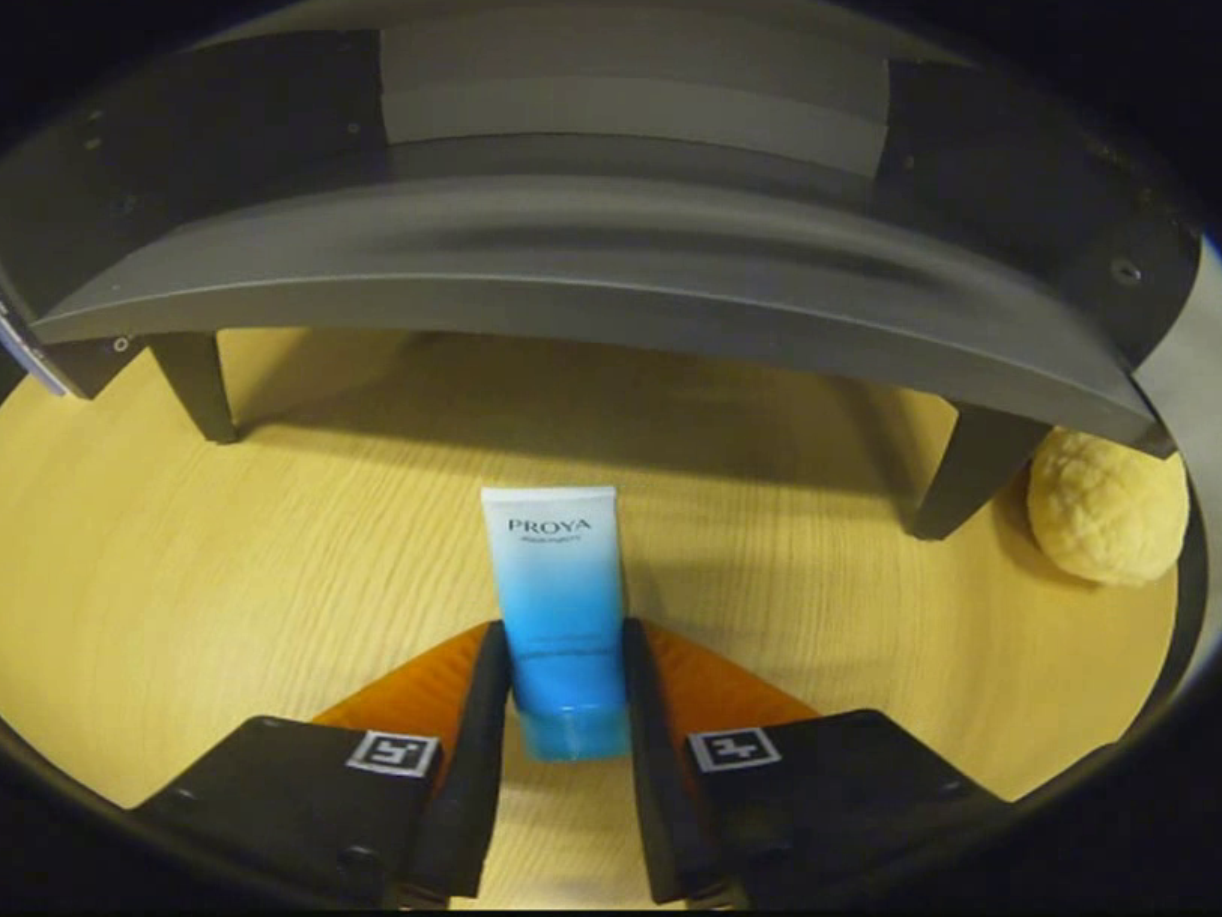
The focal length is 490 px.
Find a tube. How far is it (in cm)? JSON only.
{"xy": [555, 609], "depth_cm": 12.7}
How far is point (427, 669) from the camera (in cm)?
11.3
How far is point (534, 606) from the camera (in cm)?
12.7
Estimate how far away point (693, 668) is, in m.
0.112
